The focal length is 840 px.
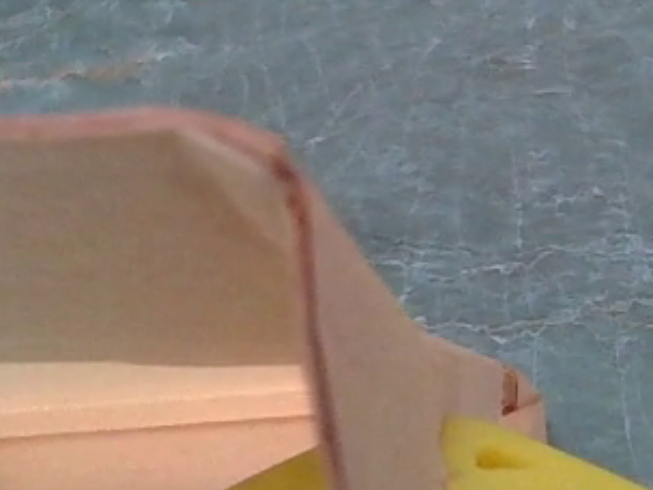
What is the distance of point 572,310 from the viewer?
22.5cm

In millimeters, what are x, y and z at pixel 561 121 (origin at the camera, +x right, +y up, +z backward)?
(70, 37, -244)

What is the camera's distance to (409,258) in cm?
24.3

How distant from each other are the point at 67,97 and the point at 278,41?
0.248ft

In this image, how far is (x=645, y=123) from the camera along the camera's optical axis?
0.774 ft

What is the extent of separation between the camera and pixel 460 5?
0.268 metres

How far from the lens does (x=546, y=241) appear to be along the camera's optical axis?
9.18 inches

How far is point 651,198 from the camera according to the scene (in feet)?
0.749

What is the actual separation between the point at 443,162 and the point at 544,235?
0.038 meters

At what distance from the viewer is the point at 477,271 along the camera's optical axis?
0.236 metres

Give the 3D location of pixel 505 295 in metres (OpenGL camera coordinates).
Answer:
(0.050, -0.014, -0.231)

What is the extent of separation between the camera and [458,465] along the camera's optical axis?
0.080 meters

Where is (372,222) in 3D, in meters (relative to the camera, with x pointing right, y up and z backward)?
(0.014, 0.007, -0.250)

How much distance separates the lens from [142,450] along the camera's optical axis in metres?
0.208

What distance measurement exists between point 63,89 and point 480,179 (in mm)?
150

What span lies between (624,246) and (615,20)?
7.5 cm

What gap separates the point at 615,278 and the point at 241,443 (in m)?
0.106
